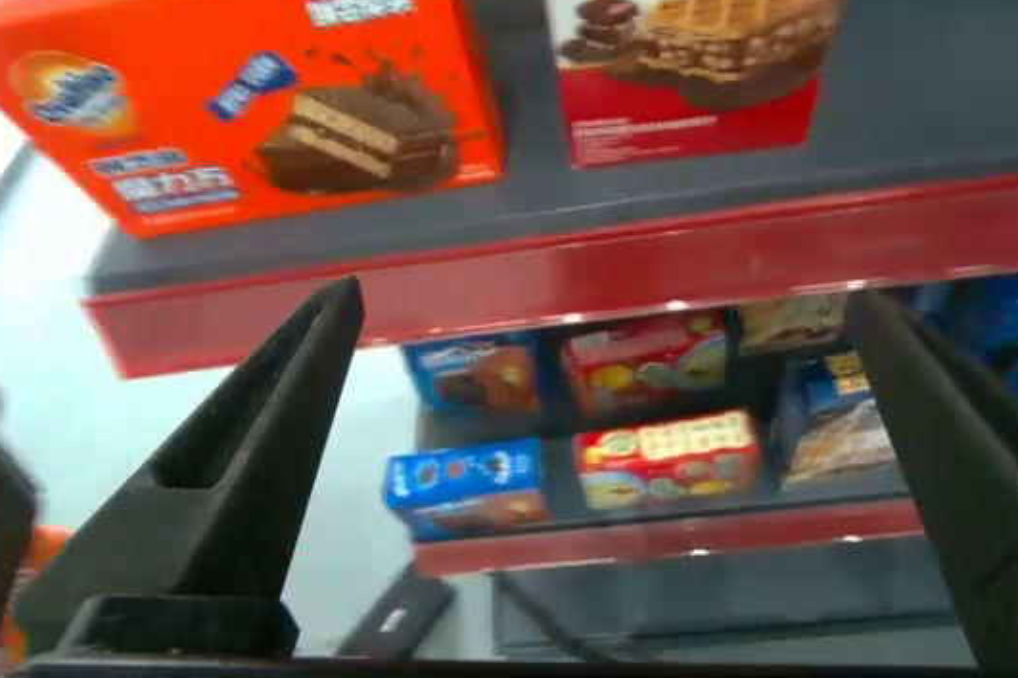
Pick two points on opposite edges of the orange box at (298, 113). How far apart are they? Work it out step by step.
True size: about 17.3 cm
Endpoints: (4, 113), (495, 113)
Apparent size = 495 - 4 = 491 px
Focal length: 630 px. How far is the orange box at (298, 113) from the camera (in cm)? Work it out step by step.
Distance from the camera = focal length * true size / apparent size = 630 * 17.3 / 491 = 22.2 cm
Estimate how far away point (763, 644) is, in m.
0.897
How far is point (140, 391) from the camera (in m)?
1.244
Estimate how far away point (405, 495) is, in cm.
52.2
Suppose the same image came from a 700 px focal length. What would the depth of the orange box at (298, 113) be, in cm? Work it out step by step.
Distance from the camera = focal length * true size / apparent size = 700 * 17.3 / 491 = 24.7 cm
